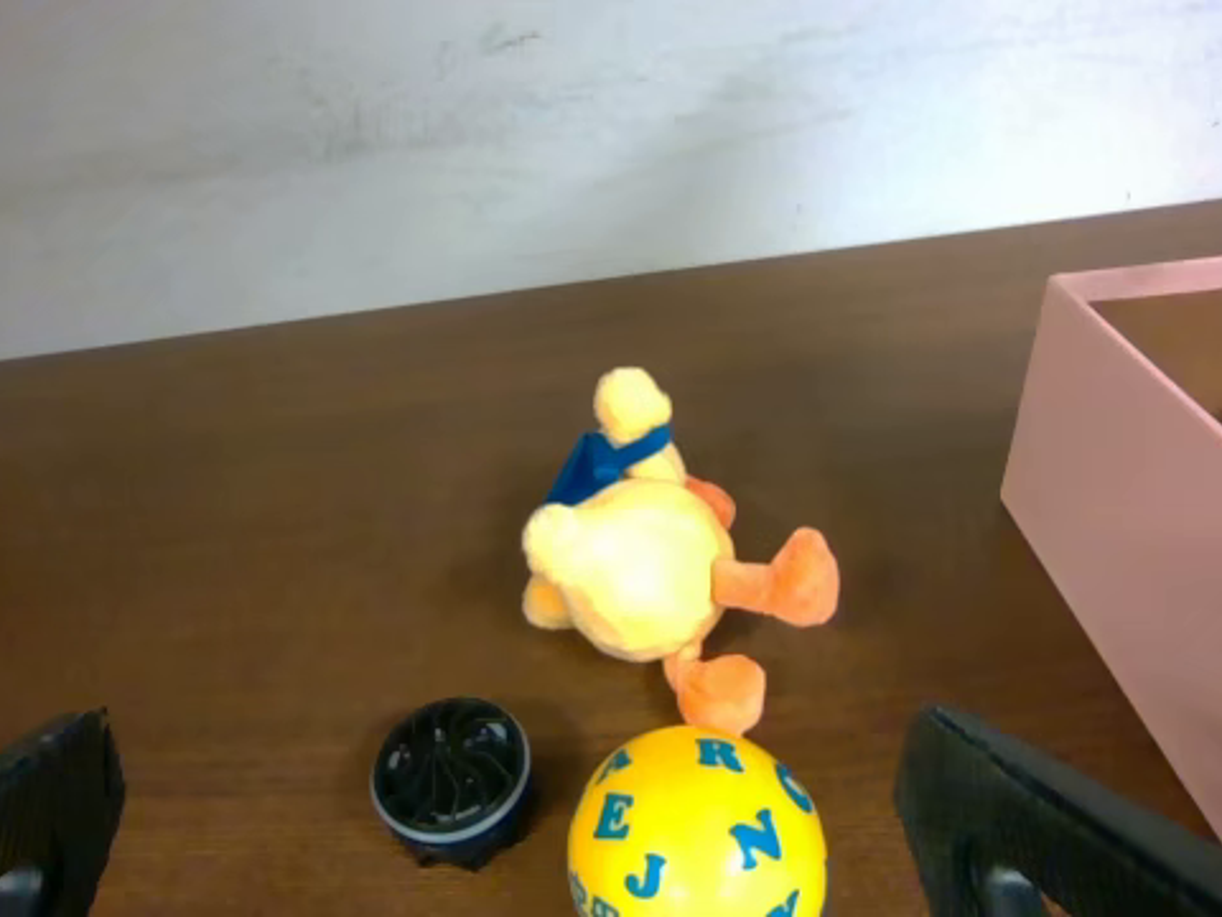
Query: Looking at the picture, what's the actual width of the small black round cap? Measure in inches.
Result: 2.0 in.
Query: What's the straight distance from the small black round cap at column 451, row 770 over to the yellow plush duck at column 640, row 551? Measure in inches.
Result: 3.8 in.
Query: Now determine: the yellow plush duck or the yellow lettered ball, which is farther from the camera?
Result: The yellow plush duck.
